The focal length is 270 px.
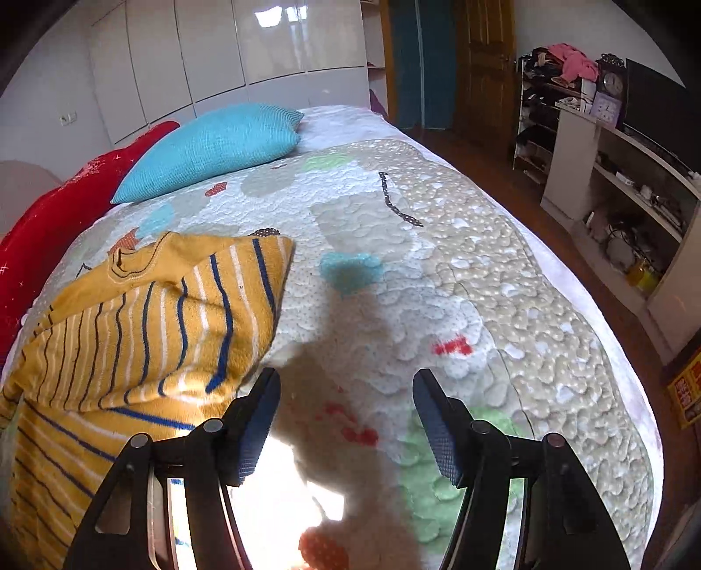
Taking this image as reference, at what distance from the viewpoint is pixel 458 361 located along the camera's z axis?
15.9 centimetres

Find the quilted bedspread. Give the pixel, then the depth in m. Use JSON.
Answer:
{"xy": [438, 271], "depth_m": 0.212}

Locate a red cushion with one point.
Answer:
(57, 227)

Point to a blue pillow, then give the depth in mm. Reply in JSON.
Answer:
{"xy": [219, 144], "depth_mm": 397}

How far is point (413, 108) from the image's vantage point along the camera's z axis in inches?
92.17

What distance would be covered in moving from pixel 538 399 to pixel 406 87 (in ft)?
10.23

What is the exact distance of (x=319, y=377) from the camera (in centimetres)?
16.6

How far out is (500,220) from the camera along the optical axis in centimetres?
24.3

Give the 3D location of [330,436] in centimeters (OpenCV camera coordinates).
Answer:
(-0.9, 7.7, 14.0)

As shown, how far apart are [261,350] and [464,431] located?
5.64 inches

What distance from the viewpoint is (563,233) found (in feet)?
3.61

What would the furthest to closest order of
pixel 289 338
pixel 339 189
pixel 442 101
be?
pixel 442 101
pixel 339 189
pixel 289 338

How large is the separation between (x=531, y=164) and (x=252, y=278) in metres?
2.18

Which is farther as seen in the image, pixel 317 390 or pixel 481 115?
pixel 481 115

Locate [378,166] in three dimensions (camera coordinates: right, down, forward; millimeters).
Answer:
(45, -189, 343)

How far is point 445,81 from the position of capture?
206.3 centimetres

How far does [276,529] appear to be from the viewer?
103 millimetres

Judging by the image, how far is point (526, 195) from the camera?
4.551ft

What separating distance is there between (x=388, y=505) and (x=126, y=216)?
641 millimetres
